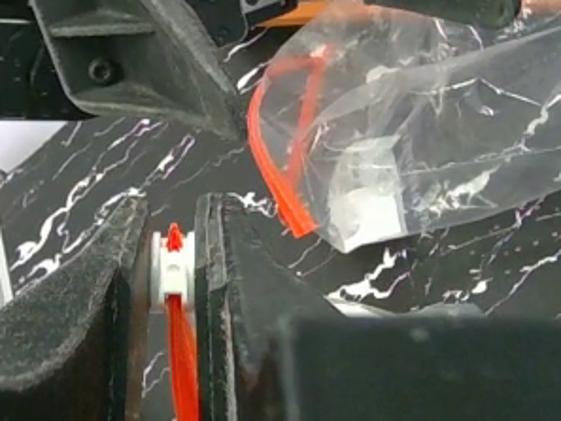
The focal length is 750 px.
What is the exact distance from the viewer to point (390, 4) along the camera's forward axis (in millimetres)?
222

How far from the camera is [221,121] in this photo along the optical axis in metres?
0.159

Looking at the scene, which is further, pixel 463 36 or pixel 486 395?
pixel 463 36

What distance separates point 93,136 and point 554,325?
71.6 cm

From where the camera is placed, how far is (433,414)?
0.033 m

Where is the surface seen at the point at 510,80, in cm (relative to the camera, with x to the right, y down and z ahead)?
(15.2, -8.7, 49.8)

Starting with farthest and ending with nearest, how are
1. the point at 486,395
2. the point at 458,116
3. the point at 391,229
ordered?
1. the point at 458,116
2. the point at 391,229
3. the point at 486,395

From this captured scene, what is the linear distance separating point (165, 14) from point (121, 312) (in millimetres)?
88

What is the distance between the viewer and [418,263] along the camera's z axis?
472mm

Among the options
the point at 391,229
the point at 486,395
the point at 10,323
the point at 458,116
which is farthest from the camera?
the point at 458,116

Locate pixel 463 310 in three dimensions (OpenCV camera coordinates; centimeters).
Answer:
(10.4, 5.6, 44.3)

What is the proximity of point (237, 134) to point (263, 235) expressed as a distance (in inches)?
15.38

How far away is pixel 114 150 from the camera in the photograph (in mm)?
691

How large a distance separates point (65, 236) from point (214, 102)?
0.541m

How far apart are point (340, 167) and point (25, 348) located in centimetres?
42.2

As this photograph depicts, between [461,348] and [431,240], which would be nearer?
[461,348]

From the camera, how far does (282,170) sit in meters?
0.443

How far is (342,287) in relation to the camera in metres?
0.491

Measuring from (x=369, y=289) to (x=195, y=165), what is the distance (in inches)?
8.18

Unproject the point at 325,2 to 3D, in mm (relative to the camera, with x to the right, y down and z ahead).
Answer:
(37, -167, 588)

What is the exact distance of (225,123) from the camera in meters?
0.158

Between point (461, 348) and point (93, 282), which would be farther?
point (93, 282)

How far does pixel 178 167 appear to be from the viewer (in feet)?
2.070
